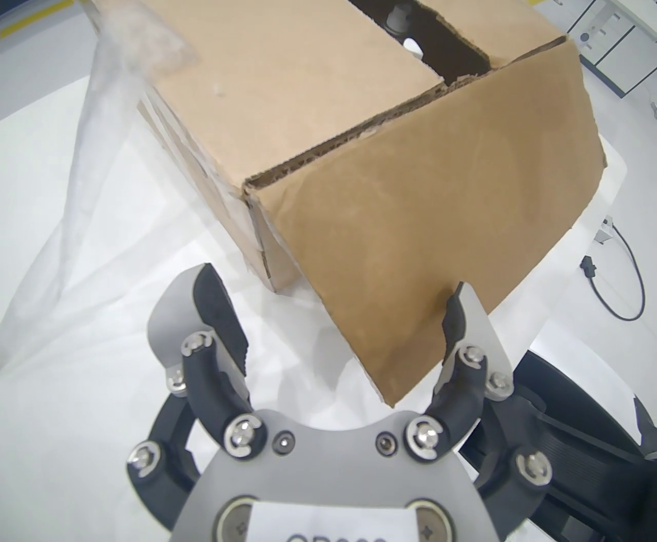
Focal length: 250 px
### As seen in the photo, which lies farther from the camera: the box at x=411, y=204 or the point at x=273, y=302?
the point at x=273, y=302

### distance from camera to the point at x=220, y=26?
10.6 centimetres

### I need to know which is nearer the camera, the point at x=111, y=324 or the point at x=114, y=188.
the point at x=111, y=324

